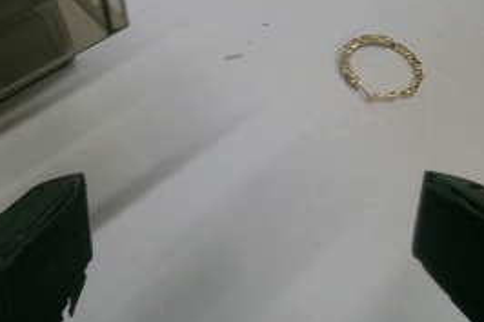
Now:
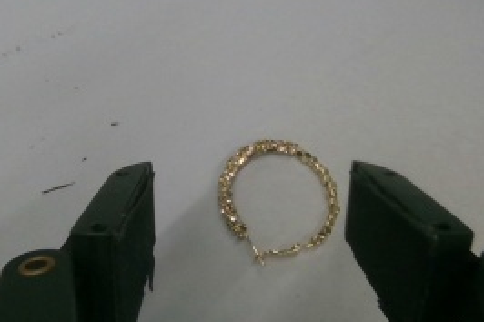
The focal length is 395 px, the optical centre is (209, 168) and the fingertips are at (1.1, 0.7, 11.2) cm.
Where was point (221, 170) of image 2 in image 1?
[340, 51]
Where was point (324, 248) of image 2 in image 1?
[413, 98]
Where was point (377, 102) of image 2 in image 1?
[448, 19]
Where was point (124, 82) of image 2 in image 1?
[269, 1]
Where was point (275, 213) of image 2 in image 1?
[379, 76]
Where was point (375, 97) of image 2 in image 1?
[447, 16]
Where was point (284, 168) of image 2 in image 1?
[383, 53]
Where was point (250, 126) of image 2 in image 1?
[358, 28]
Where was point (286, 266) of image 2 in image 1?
[388, 106]
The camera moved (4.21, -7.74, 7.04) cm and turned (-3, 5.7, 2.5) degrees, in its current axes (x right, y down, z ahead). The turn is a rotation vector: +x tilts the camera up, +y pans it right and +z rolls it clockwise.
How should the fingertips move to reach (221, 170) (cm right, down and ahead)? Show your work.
In image 1: (340, 51)
Lens distortion: small
Without the rotation = (340, 51) rotated by (3, -5.7, -2.5) degrees = (294, 27)
Shift in y = 27 - 170 = -143 px
Pixels from centre = 27 - 168 = -141 px
Depth = (focal length * move down - pixels from centre * move ahead) / shift = (395 * (-7.74) - (-141) * 7.04) / (-143) = (-3057.3 - (-992.64)) / (-143) = -2064.66 / (-143) = 14.4 cm
Right of the camera = (x - centre x) * depth / focal length = (221 - 209) * 14.4 / 395 = 0.4 cm
Down from the camera = (y - centre y) * depth / focal length = (170 - 168) * 14.4 / 395 = 0.1 cm
Offset = (right, down, depth) - fingertips = (0.4, 0.1, 14.4) - (1.1, 0.7, 11.2) = (-0.7, -0.6, 3.2) cm
Would the fingertips close on that exact spot? no
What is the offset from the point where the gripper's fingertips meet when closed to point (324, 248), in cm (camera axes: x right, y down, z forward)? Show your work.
In image 1: (413, 98)
Lens distortion: small
Without the rotation = (413, 98) rotated by (3, -5.7, -2.5) degrees = (364, 72)
Shift in y = 72 - 248 = -176 px
Pixels from centre = 72 - 168 = -96 px
Depth = (focal length * move down - pixels from centre * move ahead) / shift = (395 * (-7.74) - (-96) * 7.04) / (-176) = (-3057.3 - (-675.84)) / (-176) = -2381.46 / (-176) = 13.5 cm
Right of the camera = (x - centre x) * depth / focal length = (324 - 209) * 13.5 / 395 = 3.9 cm
Down from the camera = (y - centre y) * depth / focal length = (248 - 168) * 13.5 / 395 = 2.7 cm
Offset = (right, down, depth) - fingertips = (3.9, 2.7, 13.5) - (1.1, 0.7, 11.2) = (2.8, 2.0, 2.3) cm
Would the fingertips close on that exact spot? no
